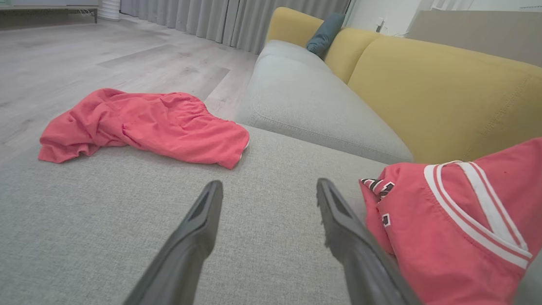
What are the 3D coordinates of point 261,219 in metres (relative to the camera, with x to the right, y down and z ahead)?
(-0.010, 0.074, 0.258)

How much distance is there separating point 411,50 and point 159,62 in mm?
1759

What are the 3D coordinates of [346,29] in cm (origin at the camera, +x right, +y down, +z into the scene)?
(65.9, -106.9, 212.1)

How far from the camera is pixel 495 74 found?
629 mm

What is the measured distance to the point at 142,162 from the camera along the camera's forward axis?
289 millimetres

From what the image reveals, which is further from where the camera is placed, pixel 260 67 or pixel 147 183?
pixel 260 67

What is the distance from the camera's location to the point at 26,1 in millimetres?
1634

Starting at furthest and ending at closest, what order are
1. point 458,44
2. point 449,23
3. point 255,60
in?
point 255,60, point 449,23, point 458,44

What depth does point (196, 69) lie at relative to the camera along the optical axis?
6.751 feet

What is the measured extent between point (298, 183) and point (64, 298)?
264mm

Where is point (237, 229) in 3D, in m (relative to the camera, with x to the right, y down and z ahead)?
(-0.034, 0.079, 0.239)

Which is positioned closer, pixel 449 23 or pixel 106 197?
pixel 106 197

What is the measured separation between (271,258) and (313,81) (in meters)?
0.963

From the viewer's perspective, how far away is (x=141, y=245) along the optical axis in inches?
7.86

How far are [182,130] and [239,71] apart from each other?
2245 mm

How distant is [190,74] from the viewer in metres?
1.897

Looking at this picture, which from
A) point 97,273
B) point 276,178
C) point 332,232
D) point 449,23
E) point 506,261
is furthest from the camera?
point 449,23

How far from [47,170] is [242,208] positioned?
0.713 feet

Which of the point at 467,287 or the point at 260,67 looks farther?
the point at 260,67

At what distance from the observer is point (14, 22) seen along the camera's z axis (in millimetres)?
1768

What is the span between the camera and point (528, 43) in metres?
0.842

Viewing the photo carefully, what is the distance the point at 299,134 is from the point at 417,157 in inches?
16.97

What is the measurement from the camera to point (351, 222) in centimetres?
7.8
